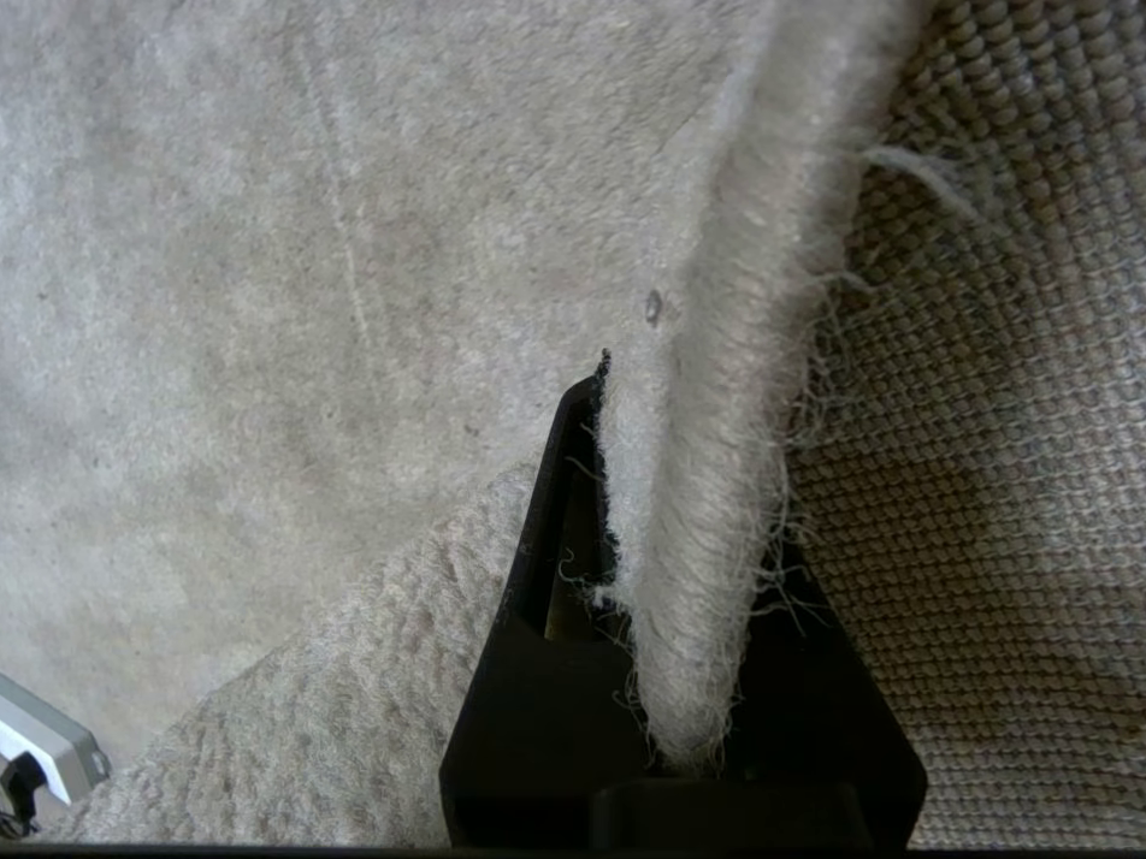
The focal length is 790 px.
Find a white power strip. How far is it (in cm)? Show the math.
Pixel: (29, 726)
Edge pixels: (2, 754), (42, 702)
Size in pixels = √((42 − 2)² + (754 − 702)²) = 66 px
True size ≈ 5.9 cm
Depth = focal length × true size ÷ size in pixels = 790 × 5.9 ÷ 66 = 70.6 cm
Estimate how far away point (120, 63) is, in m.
0.328
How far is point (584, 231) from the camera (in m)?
0.237
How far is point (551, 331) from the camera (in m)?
0.257
